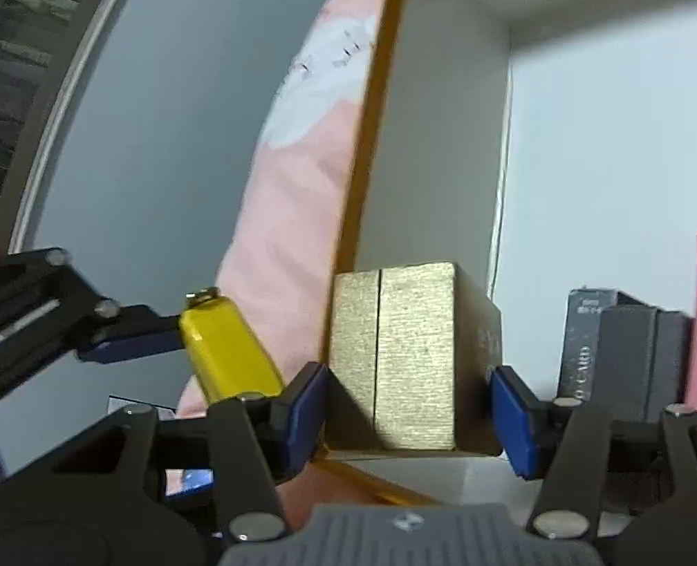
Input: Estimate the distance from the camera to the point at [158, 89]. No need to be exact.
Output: About 1.2m.
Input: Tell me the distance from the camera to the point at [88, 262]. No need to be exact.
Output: About 1.2m.
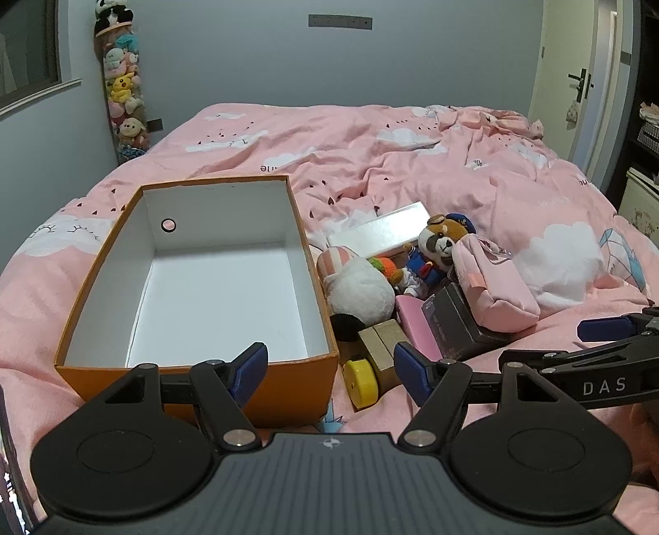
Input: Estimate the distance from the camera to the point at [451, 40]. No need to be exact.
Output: About 1.4m.
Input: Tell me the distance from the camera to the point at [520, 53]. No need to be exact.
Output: About 1.4m.
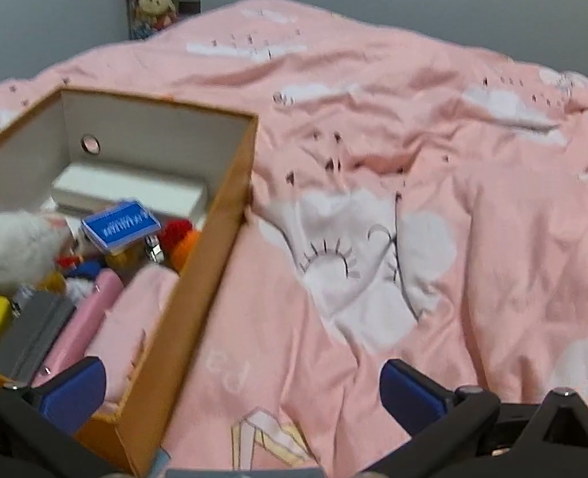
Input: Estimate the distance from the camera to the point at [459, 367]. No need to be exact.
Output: About 0.3m.
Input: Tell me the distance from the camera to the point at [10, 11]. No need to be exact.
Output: About 1.2m.
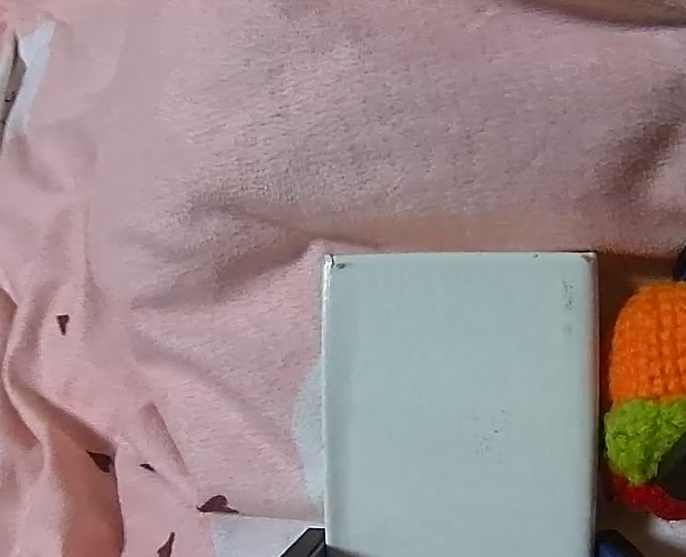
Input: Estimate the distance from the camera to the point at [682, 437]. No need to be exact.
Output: About 0.1m.
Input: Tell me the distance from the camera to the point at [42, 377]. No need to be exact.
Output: About 0.3m.
